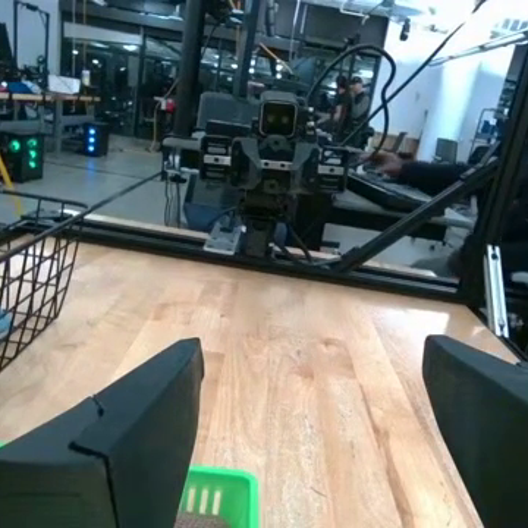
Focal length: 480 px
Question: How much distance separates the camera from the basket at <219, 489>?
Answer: 26.0 cm

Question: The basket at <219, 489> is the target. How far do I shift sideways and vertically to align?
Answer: 3.9 cm left, then 14.7 cm down

